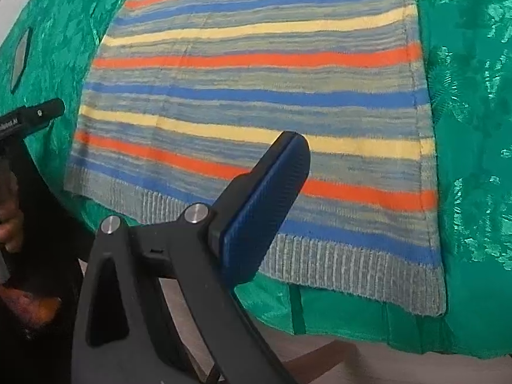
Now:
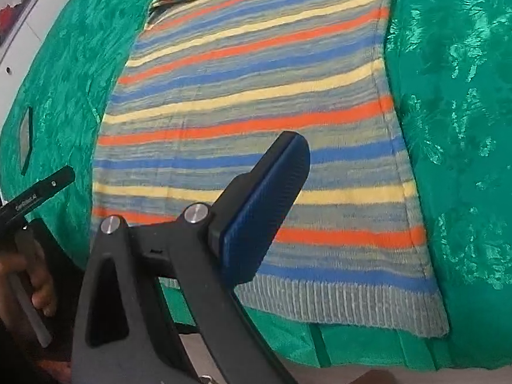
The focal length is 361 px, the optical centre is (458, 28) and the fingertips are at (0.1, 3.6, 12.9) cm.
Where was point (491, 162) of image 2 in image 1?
out of view
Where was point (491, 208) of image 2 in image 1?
out of view
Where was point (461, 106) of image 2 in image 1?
[494, 66]
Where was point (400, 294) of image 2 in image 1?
[398, 264]
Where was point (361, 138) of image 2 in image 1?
[382, 85]
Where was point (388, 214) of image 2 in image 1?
[400, 171]
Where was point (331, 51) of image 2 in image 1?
out of view
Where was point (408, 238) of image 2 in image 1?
[418, 202]
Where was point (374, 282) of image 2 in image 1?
[372, 246]
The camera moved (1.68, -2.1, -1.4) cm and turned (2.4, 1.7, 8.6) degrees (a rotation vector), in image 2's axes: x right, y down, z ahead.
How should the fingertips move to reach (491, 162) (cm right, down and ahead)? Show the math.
Match in image 1: out of view, so can't triangulate
Depth by eye ~ 19.8 cm
Right of the camera ~ 1.9 cm
Down from the camera ~ 7.7 cm
Offset = (right, down, depth) - fingertips = (1.9, 7.7, 19.8) - (0.1, 3.6, 12.9) = (1.8, 4.1, 6.9) cm
Between the fingers? no
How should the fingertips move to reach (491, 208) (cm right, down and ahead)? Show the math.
Match in image 1: out of view, so can't triangulate
Depth by eye ~ 18.0 cm
Right of the camera ~ 1.8 cm
Down from the camera ~ 9.9 cm
Offset = (right, down, depth) - fingertips = (1.8, 9.9, 18.0) - (0.1, 3.6, 12.9) = (1.7, 6.3, 5.1) cm
Between the fingers? no
